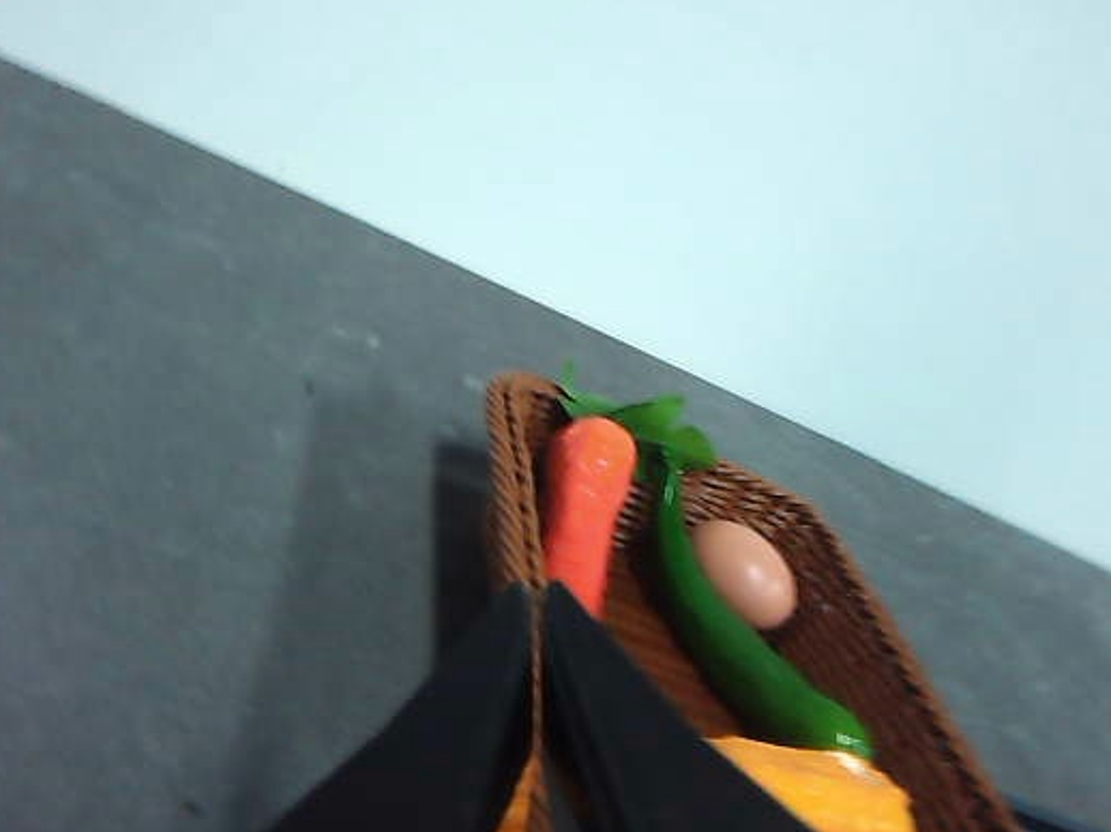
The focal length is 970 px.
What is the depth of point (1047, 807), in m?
0.504
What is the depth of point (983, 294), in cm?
83.3
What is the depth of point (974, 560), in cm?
78.8
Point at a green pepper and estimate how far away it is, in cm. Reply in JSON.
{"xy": [771, 695], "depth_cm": 38.6}
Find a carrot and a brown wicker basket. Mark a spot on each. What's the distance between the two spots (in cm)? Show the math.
Carrot: pixel (590, 464), depth ≈ 41.7 cm
Brown wicker basket: pixel (843, 631), depth ≈ 44.0 cm
Offset across the image ≈ 13.9 cm
Depth offset = 44.0 - 41.7 = 2.3 cm
Straight-line distance = √(offset across the image² + depth offset²) = √(13.9² + 2.3²) = 14.1 cm
